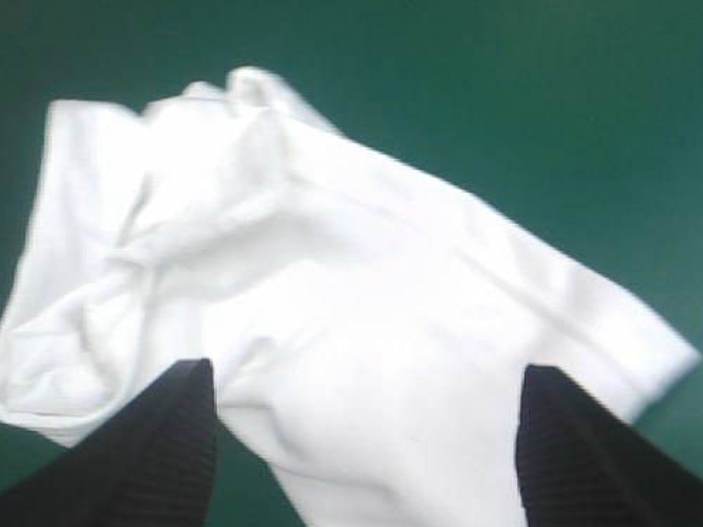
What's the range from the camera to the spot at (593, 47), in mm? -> 288 mm
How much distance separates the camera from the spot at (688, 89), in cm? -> 27.0 cm
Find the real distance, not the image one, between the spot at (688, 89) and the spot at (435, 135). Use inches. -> 4.0 in
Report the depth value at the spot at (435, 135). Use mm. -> 310 mm
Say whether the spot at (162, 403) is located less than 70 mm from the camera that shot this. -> no
